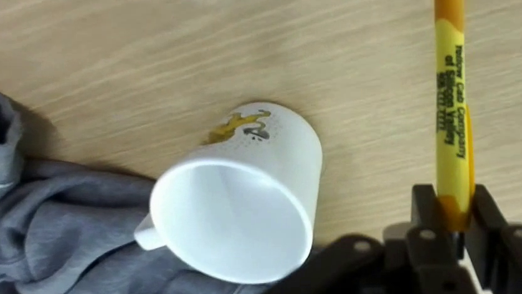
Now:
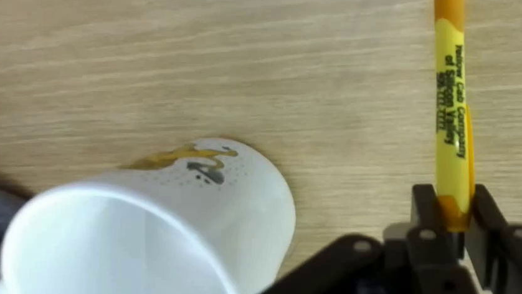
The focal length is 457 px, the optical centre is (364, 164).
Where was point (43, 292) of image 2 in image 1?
[179, 229]
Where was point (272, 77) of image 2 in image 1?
[279, 51]
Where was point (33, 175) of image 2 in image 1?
[127, 157]
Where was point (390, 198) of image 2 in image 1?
[384, 118]
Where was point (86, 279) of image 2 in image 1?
[199, 216]
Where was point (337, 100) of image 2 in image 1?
[329, 57]
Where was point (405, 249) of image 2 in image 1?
on the gripper
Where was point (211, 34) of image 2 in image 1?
[227, 30]
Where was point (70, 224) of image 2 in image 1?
[182, 185]
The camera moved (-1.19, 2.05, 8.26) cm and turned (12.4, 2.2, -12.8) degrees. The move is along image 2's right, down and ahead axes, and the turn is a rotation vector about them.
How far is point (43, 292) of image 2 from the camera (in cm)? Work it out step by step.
In image 1: (179, 229)
Lens distortion: small
Corrected for the turn = (179, 229) rotated by (-12.4, -2.2, 12.8) degrees = (127, 287)
Disparity in x = 127 - 43 = 84 px
Pixels from centre = 127 - 364 = -237 px
Depth = (focal length * move right - pixels from centre * move ahead) / disparity = (457 * (-1.19) - (-237) * 8.26) / 84 = (-543.83 - (-1957.62)) / 84 = 1413.79 / 84 = 16.8 cm
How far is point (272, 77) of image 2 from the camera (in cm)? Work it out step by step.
In image 1: (279, 51)
Lens distortion: small
Corrected for the turn = (279, 51) rotated by (-12.4, -2.2, 12.8) degrees = (280, 134)
Disparity in y = 134 - 77 = 57 px
Pixels from centre = 134 - 164 = -30 px
Depth = (focal length * move down - pixels from centre * move ahead) / disparity = (457 * 2.05 - (-30) * 8.26) / 57 = (936.85 - (-247.8)) / 57 = 1184.65 / 57 = 20.8 cm
